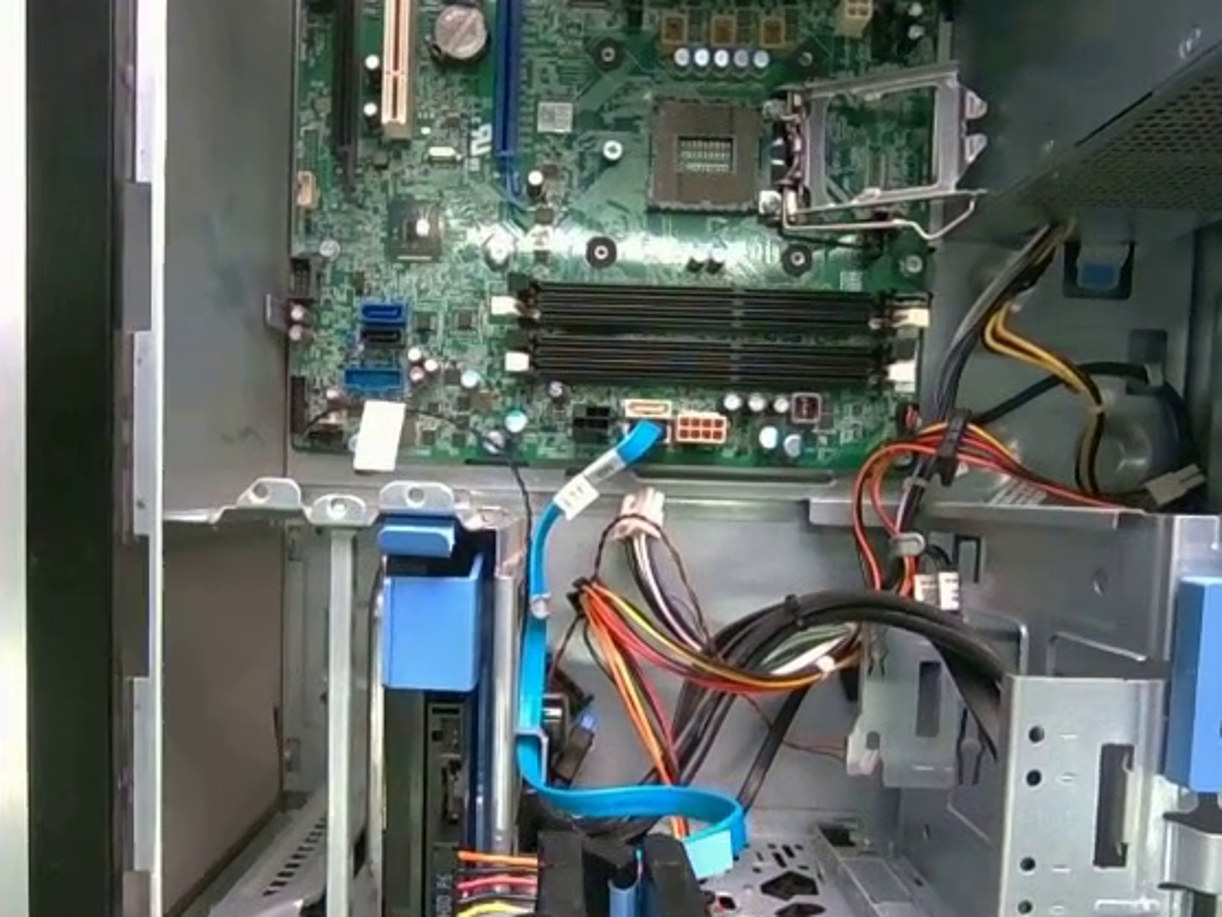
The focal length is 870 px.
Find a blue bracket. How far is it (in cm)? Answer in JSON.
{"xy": [1209, 740], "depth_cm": 18.2}
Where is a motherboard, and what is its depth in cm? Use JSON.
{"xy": [551, 253], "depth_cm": 33.1}
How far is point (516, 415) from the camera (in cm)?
32.9
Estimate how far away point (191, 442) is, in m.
0.258
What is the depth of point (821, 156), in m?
0.320
